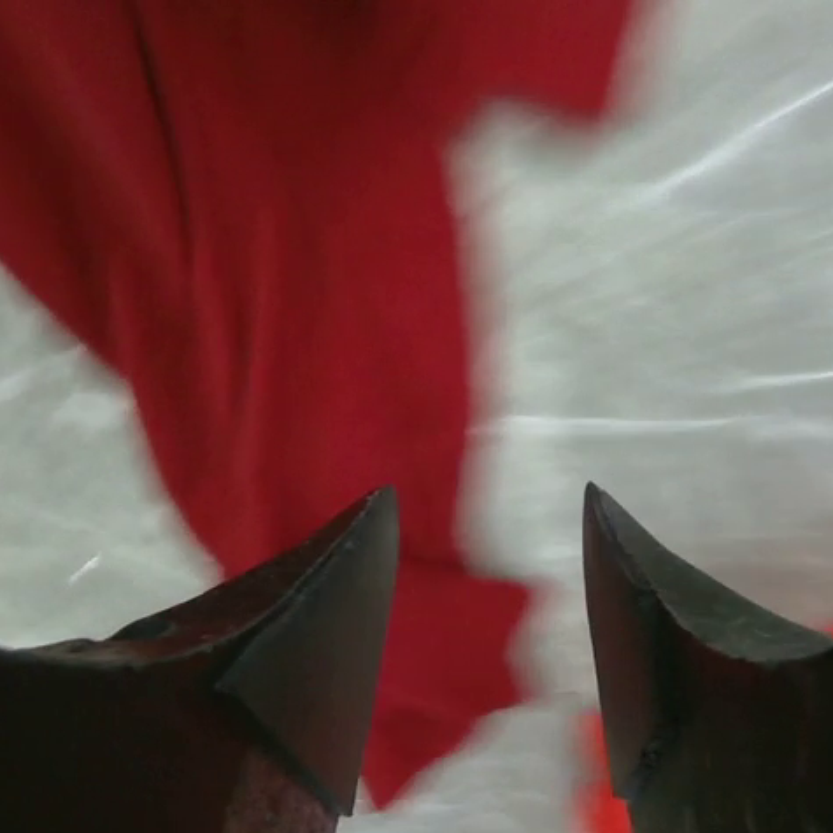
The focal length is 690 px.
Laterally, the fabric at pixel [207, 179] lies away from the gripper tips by 12.9 centimeters to the left.
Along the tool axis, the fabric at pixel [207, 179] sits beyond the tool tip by 18.8 centimeters.
